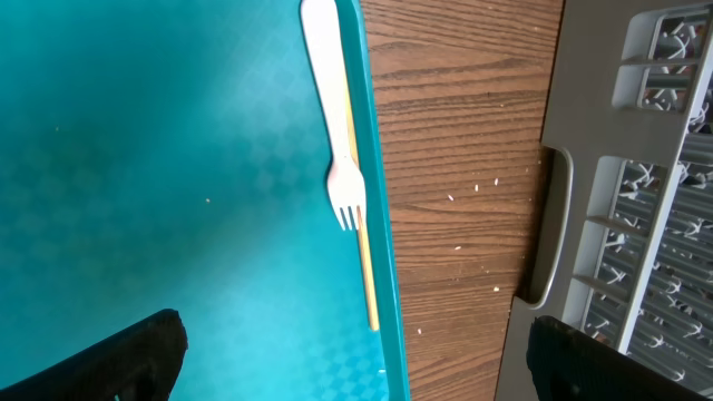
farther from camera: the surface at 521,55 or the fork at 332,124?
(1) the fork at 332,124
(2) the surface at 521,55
2
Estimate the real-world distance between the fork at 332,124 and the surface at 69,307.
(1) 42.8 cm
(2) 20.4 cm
2
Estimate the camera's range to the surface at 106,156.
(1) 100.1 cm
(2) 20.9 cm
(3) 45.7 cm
2
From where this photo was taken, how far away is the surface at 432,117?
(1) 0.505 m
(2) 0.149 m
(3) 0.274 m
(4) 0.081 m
3
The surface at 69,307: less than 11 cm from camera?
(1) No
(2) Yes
1
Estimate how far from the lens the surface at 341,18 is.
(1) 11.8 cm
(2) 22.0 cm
2
